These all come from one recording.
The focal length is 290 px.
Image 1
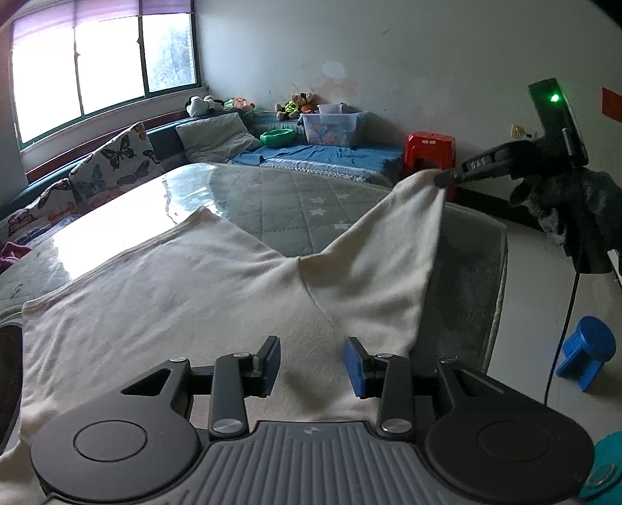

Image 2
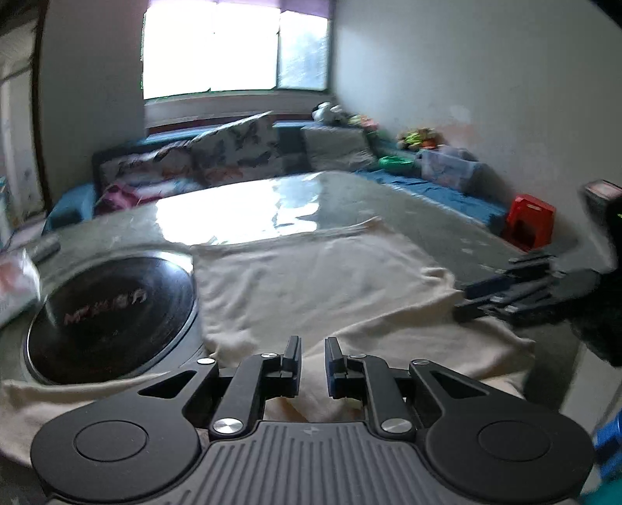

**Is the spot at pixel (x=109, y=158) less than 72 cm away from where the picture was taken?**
no

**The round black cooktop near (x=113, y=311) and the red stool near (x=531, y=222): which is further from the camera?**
red stool

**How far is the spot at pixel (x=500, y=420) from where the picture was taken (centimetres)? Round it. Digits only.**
5

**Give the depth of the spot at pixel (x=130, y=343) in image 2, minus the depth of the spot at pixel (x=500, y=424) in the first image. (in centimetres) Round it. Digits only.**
17

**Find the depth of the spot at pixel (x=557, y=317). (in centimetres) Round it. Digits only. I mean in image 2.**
16

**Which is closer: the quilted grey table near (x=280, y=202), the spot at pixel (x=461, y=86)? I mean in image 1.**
quilted grey table near (x=280, y=202)

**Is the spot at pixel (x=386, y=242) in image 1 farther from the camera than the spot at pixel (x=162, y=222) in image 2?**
no

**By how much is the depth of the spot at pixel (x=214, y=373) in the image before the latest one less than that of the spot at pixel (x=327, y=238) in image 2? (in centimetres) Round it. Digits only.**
31

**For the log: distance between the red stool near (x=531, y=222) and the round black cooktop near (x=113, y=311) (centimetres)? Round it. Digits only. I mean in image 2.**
198

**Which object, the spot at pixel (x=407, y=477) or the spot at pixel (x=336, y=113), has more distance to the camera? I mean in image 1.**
spot at pixel (x=336, y=113)

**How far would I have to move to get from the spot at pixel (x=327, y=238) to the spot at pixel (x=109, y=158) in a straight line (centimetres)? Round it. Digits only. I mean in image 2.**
178

